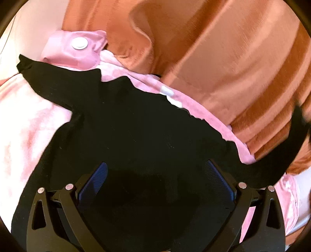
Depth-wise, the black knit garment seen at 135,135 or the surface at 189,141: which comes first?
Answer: The black knit garment seen at 135,135.
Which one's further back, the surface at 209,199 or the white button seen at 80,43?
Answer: The white button seen at 80,43.
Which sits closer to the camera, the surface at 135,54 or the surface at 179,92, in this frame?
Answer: The surface at 135,54.
